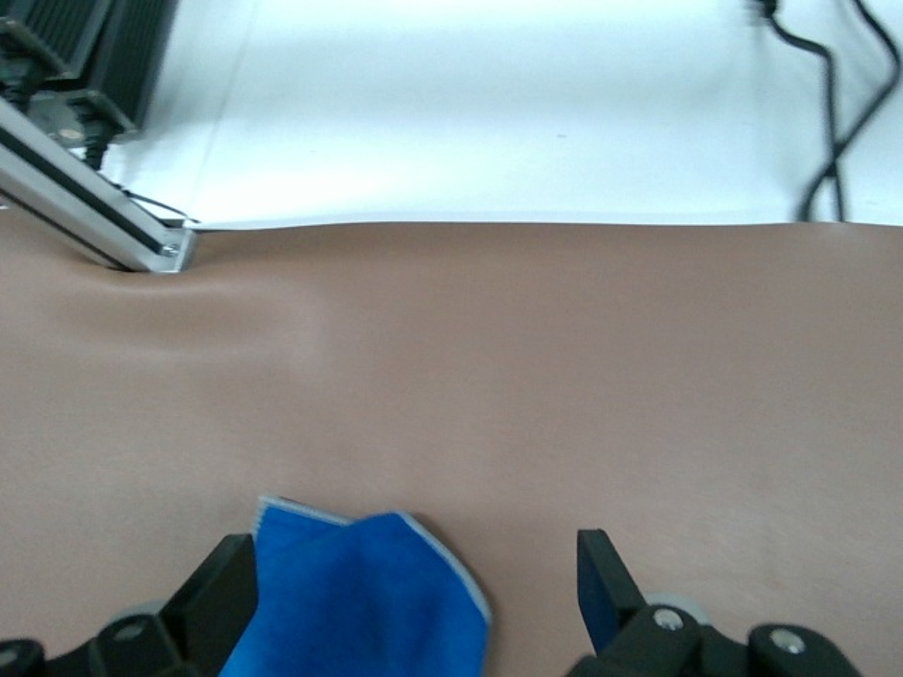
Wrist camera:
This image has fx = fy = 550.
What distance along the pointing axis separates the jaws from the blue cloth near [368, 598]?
4.3 in

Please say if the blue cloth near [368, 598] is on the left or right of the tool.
Left

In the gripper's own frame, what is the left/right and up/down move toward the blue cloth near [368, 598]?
Left by 1.3 in, down by 3.5 in

